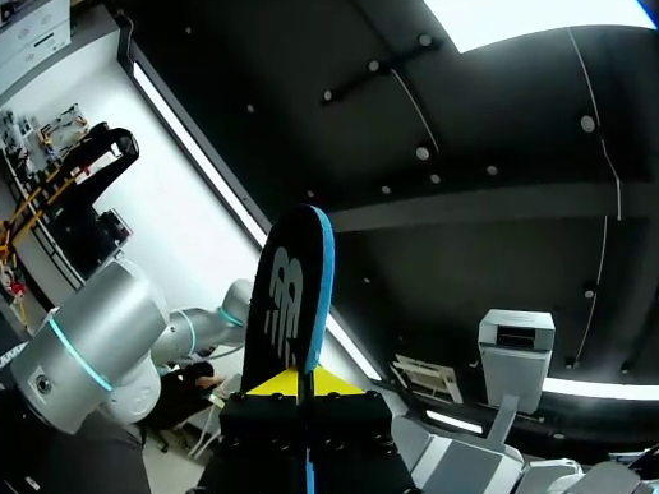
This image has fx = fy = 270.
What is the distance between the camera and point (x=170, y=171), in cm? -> 265.4
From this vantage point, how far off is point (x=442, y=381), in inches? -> 119.4
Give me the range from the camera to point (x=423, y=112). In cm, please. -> 190.5
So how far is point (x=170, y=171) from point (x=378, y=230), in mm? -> 2550
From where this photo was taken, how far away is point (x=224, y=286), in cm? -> 303.7
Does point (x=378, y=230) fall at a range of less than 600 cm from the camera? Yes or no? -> Yes
